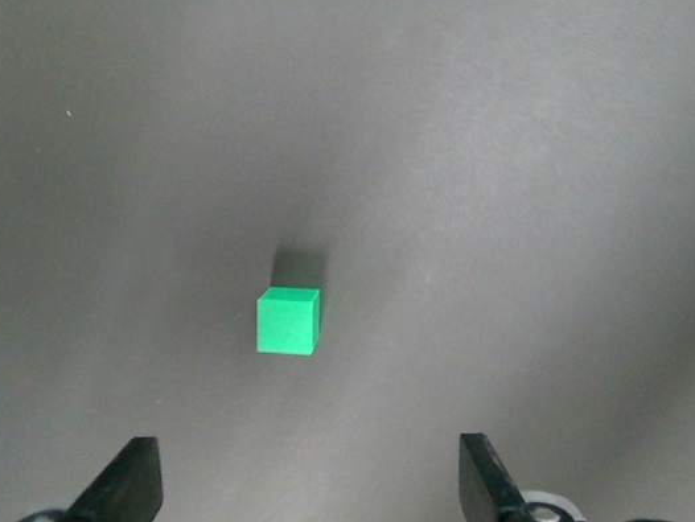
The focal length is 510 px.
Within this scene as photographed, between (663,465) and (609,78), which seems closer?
(609,78)

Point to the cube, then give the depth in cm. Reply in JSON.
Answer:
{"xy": [288, 320], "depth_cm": 32.6}

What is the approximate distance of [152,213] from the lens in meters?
0.357

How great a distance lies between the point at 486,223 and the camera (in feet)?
1.124

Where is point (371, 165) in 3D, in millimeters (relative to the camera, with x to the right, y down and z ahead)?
(16, -63, 341)

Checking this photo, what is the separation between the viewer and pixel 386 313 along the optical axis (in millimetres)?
359

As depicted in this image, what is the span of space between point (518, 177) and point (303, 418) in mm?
228

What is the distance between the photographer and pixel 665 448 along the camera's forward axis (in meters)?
0.363

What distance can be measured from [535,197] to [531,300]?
0.070 m

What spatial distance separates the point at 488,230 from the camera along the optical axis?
0.343m

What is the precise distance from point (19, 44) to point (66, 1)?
44mm

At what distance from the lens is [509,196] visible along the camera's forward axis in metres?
0.338

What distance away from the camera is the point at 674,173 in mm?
329

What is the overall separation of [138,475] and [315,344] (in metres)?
0.222

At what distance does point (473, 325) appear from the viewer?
0.356 metres

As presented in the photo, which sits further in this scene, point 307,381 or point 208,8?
point 307,381

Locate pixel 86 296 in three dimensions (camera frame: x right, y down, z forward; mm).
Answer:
(-192, 26, 372)
